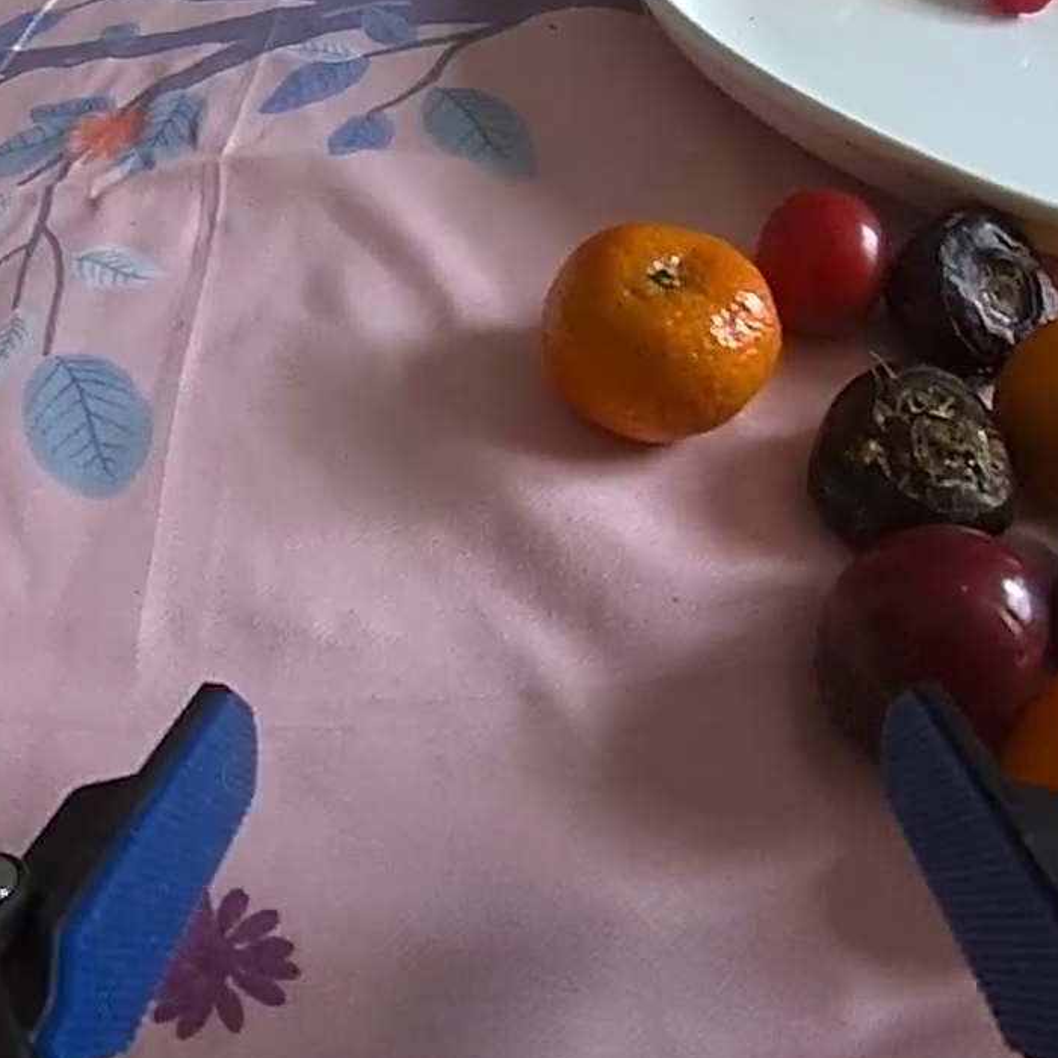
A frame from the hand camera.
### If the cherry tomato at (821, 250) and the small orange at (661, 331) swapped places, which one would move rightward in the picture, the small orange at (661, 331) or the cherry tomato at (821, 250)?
the small orange

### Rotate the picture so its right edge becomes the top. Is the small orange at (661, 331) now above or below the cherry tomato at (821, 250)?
below

